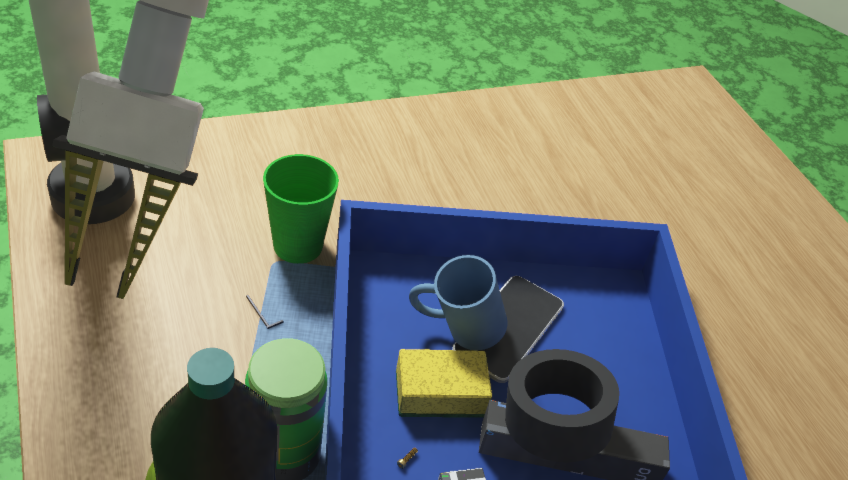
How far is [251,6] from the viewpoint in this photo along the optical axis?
2.706m

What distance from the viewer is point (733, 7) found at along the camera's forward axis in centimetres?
310.4

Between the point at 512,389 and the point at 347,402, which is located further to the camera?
the point at 347,402

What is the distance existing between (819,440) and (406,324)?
1.564ft

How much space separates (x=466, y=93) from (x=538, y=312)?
1.449 ft

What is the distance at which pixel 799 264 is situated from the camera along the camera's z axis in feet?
3.902

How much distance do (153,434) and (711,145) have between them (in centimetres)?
99.8

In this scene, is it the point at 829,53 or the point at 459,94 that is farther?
the point at 829,53

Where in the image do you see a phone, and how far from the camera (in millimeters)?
[522, 325], 1036 millimeters

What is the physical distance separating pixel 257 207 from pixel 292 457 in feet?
1.303

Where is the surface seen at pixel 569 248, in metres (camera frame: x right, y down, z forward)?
(0.180, 0.011, 1.104)

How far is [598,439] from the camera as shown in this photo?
846 millimetres

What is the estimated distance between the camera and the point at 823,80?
284.4cm

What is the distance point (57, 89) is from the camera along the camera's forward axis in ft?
3.142

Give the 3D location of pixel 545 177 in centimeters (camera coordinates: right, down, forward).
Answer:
(16.9, -8.7, 124.6)

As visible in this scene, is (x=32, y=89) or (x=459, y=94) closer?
(x=459, y=94)

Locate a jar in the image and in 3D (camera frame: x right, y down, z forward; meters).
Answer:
[292, 401], at (-0.113, 0.139, 0.768)

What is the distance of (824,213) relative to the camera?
4.173ft

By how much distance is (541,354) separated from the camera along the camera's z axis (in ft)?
2.966
